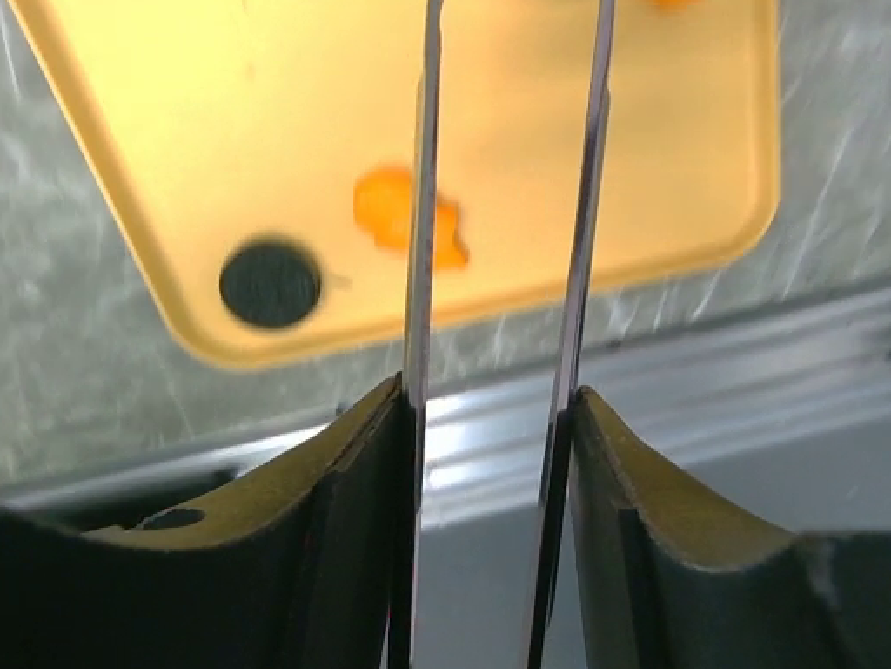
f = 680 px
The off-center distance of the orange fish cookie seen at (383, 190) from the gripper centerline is 0.057 metres to the left.
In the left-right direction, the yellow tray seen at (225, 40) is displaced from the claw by 0.120 metres to the left.
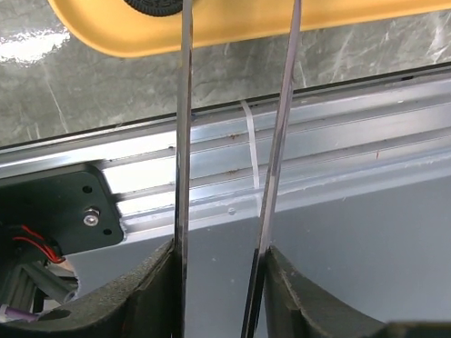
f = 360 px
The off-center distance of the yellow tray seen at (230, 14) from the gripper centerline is 0.001 metres to the right.
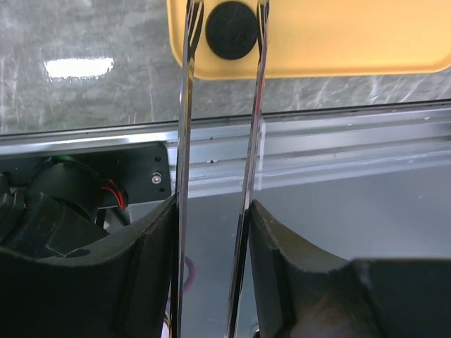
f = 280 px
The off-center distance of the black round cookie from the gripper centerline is 0.011 metres to the right.
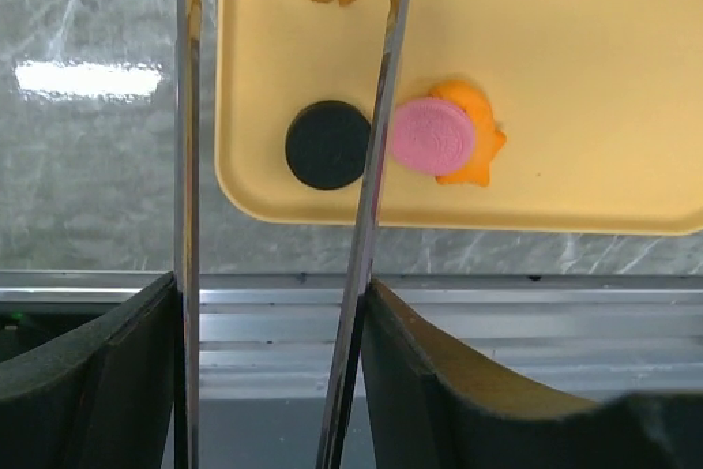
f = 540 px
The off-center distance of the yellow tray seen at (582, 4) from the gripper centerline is 0.146 metres to the right.
